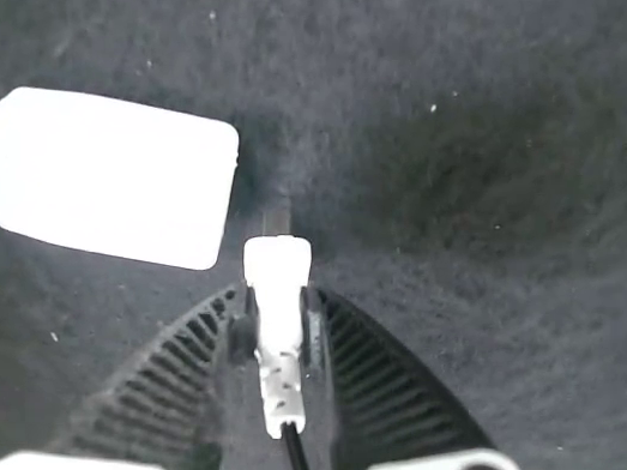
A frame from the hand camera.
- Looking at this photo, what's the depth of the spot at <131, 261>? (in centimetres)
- 14.6 centimetres
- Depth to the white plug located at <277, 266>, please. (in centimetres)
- 12.3 centimetres
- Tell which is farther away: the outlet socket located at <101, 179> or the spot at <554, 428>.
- the spot at <554, 428>
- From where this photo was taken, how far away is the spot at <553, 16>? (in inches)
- 3.9 inches
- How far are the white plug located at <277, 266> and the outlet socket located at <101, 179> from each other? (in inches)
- 1.6 inches
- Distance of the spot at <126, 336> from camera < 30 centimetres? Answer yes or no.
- yes
